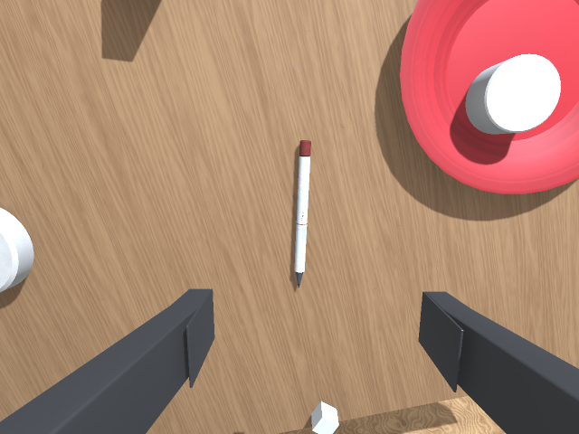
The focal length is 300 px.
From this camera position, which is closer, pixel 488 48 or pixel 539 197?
pixel 488 48

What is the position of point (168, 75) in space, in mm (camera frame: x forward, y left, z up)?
(259, 104, 122)

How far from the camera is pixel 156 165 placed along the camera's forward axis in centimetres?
27.6

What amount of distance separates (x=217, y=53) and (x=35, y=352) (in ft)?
1.19

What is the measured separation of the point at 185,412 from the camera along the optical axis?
33.8 centimetres

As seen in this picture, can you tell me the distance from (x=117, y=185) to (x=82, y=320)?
15.2 centimetres

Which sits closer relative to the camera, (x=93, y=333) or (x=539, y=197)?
(x=539, y=197)

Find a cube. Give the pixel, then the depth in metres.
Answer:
[324, 419], 0.310 metres

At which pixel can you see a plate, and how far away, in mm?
(460,56), 246 mm

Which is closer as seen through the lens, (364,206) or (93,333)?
(364,206)

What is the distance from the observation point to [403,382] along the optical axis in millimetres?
322

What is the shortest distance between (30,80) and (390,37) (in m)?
0.31

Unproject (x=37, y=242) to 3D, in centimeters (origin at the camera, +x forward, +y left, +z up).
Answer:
(29.6, 24.8, -2.5)

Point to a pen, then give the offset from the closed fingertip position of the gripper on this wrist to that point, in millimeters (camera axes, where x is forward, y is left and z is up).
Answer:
[302, 208], offset (143, 0, 50)

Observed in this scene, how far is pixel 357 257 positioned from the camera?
0.29 m

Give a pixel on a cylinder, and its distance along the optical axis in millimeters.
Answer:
(514, 95), 226 millimeters

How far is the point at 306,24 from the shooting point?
0.25 meters

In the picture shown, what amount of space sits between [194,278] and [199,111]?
0.524ft

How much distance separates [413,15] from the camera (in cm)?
22.6

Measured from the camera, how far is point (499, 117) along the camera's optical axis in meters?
0.23

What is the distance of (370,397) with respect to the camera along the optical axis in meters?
0.33
